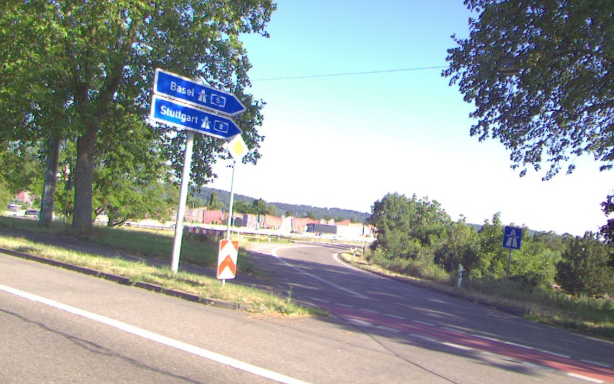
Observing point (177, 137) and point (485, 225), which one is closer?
point (177, 137)

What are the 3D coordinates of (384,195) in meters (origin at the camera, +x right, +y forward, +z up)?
(10.25, 70.31, -0.44)

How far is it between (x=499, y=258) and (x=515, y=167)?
1260cm

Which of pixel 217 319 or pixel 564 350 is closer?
pixel 217 319

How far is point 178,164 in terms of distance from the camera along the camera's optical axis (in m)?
24.7

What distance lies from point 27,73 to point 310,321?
51.5 feet

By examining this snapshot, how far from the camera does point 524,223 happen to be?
35679mm

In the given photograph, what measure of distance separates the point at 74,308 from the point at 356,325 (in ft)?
15.2

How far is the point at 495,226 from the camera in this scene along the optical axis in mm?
33690

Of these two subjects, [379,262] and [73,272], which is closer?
[73,272]

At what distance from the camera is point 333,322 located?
9753 mm

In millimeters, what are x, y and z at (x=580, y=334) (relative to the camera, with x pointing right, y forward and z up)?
(7398, 13556, -3687)

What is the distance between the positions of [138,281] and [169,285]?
0.84 meters

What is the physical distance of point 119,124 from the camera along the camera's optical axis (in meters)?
22.3

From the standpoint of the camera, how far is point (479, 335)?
34.6ft

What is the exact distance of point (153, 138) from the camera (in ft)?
77.9

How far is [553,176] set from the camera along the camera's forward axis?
20111mm

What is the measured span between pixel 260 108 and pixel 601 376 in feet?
72.9

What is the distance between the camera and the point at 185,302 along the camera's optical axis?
9969mm

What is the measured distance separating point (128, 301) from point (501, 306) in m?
12.9

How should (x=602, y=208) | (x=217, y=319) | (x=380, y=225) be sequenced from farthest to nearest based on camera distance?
(x=380, y=225) → (x=602, y=208) → (x=217, y=319)

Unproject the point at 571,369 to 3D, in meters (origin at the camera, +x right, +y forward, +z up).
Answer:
(4.20, 7.92, -2.70)

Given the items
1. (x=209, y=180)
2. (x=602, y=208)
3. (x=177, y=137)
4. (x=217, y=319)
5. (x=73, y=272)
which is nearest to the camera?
(x=217, y=319)
